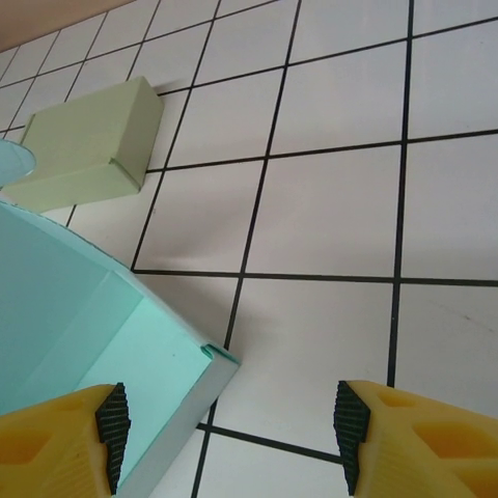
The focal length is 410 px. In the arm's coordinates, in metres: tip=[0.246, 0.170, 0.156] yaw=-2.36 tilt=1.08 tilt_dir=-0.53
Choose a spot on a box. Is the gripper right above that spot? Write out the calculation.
Box: pixel (91, 142)
Where the gripper would land: (357, 459)
Gap right in the image ≈ -0.177 m
Gap up in the image ≈ 0.262 m
Image right, in the arm's axes = (cos(yaw), sin(yaw)) = (cos(-2.36), sin(-2.36)) = (-0.710, -0.704)
Image up, in the arm's axes = (-sin(yaw), cos(yaw)) = (0.704, -0.710)
Move = gap right × image right + gap up × image up = -0.177 × (-0.710, -0.704) + 0.262 × (0.704, -0.710) = (0.310, -0.061) m
New position = tip + move = (0.246, 0.170) + (0.310, -0.061) = (0.556, 0.109) m
Distance to move = √(0.310² + (-0.061)²) = 0.316 m
Lined up (within 0.02 m)? 0.316 ≥ 0.02, so no
